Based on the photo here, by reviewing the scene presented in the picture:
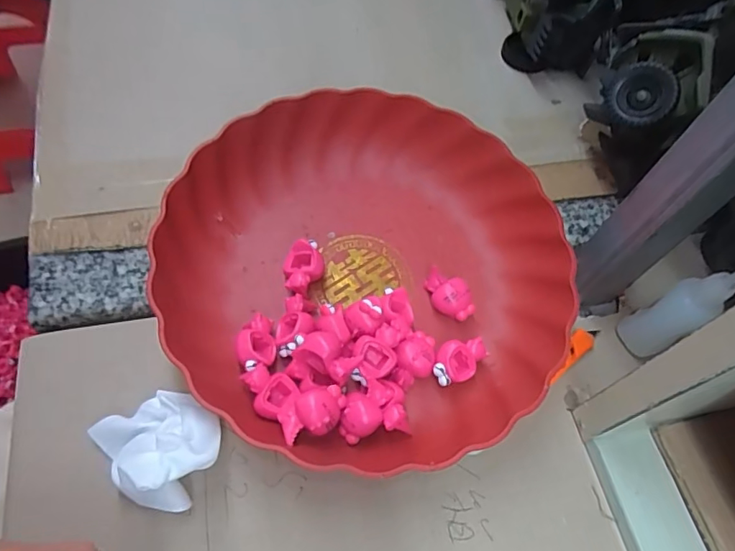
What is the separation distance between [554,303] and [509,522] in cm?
13.0

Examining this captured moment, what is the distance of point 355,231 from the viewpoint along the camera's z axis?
368 mm

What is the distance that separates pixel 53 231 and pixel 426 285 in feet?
0.808

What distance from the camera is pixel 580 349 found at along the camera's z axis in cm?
34.7

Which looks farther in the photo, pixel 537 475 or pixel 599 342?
pixel 599 342

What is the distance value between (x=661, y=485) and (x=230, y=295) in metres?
0.280

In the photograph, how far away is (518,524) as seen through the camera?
0.965 ft

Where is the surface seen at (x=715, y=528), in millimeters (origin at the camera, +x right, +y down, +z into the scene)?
(191, 138, 285)

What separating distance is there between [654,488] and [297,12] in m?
0.679

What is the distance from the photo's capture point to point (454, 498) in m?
0.297

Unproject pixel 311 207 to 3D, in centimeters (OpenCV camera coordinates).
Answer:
(-4.0, -4.9, 37.4)

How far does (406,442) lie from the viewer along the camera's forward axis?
291 mm

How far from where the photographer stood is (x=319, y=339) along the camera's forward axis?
0.290m

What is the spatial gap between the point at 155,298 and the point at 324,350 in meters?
0.096

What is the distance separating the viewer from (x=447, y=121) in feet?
1.213

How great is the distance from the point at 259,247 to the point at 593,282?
22.6cm

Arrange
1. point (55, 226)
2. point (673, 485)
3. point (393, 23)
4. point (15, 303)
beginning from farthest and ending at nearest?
1. point (15, 303)
2. point (393, 23)
3. point (55, 226)
4. point (673, 485)

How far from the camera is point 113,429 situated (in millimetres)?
287

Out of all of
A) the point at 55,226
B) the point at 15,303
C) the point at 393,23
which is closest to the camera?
the point at 55,226

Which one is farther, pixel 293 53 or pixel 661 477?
pixel 293 53

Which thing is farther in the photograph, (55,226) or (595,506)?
(55,226)

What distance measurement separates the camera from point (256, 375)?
29.1cm

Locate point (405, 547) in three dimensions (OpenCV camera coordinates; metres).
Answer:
(0.021, 0.147, 0.283)
